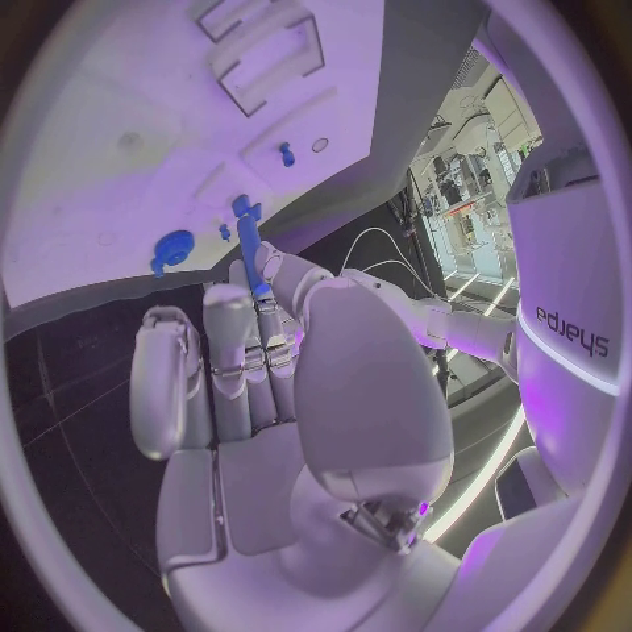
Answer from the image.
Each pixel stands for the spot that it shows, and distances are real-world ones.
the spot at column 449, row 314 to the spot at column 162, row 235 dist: 63.4 cm.
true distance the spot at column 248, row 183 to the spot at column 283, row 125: 8.0 cm.
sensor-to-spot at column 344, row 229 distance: 70.4 cm.
